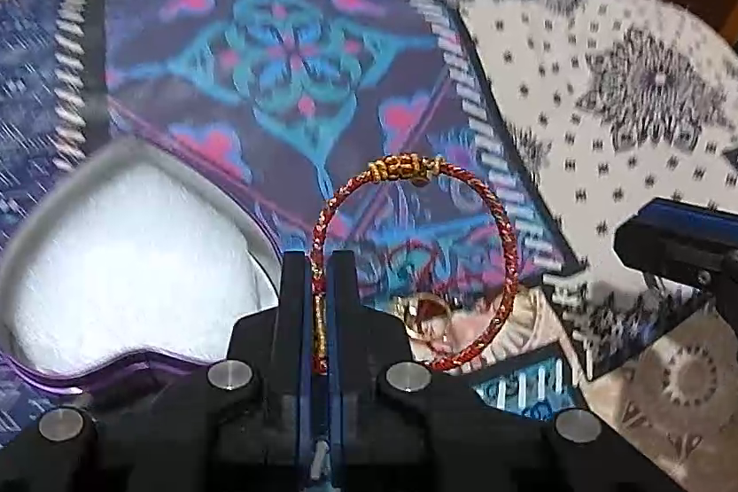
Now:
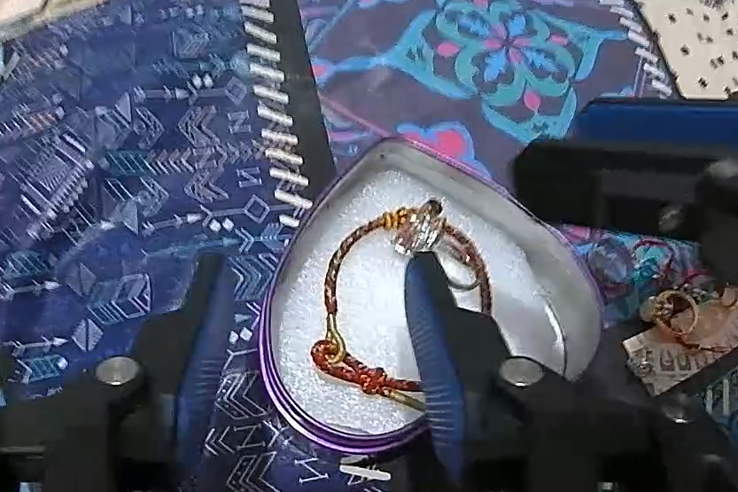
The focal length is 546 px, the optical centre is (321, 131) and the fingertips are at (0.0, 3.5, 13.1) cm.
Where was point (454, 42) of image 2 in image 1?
[237, 50]
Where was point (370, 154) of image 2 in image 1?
[114, 152]
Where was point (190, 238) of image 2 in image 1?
out of view
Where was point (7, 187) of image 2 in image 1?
out of view
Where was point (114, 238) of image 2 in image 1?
out of view
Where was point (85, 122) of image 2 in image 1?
out of view
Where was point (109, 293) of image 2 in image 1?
out of view
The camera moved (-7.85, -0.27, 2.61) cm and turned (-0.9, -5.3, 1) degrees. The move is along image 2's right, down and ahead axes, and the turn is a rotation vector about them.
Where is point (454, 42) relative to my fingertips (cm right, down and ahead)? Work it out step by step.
Same point in image 1: (237, 50)
Lens distortion: small
With the camera's turn undone = (237, 50) rotated by (0.9, 5.3, -1) degrees = (287, 43)
Parallax in x = 287 - 454 = -167 px
Pixels from centre = 287 - 321 = -34 px
Depth = (focal length * move right - pixels from centre * move ahead) / parallax = (546 * (-7.85) - (-34) * 2.61) / (-167) = (-4286.1 - (-88.74)) / (-167) = -4197.36 / (-167) = 25.1 cm
Right of the camera: about 6.3 cm
Down from the camera: about -4.2 cm
From the fingertips = (right, down, depth) - fingertips = (6.3, -4.2, 25.1) - (0.0, 3.5, 13.1) = (6.3, -7.7, 12.0) cm
Between the fingers? no
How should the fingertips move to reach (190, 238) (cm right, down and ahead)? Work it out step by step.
Same point in image 1: out of view, so can't triangulate
Depth by eye: about 18.7 cm
Right of the camera: about -4.7 cm
Down from the camera: about 3.8 cm
From the fingertips = (right, down, depth) - fingertips = (-4.7, 3.8, 18.7) - (0.0, 3.5, 13.1) = (-4.7, 0.3, 5.6) cm
Between the fingers? no
